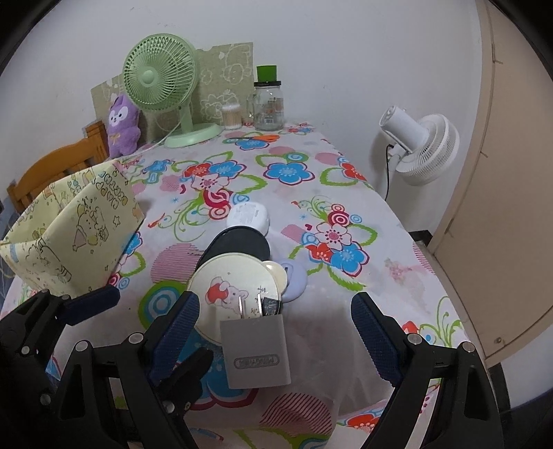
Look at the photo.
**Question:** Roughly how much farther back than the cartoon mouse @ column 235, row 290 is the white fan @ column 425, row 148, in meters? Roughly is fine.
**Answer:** 0.34 m.

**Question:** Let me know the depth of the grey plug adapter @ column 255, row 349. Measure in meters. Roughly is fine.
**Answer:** 0.11 m.

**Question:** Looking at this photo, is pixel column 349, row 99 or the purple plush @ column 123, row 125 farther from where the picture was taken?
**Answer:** Pixel column 349, row 99.

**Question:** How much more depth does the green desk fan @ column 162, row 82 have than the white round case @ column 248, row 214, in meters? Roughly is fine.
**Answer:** 0.11 m.

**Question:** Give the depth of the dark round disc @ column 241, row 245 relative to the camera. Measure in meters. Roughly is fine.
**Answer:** 0.18 m.

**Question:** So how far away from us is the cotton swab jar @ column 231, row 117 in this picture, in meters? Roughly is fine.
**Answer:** 0.54 m.

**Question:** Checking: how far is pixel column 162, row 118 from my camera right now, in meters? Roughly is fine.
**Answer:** 0.57 m.

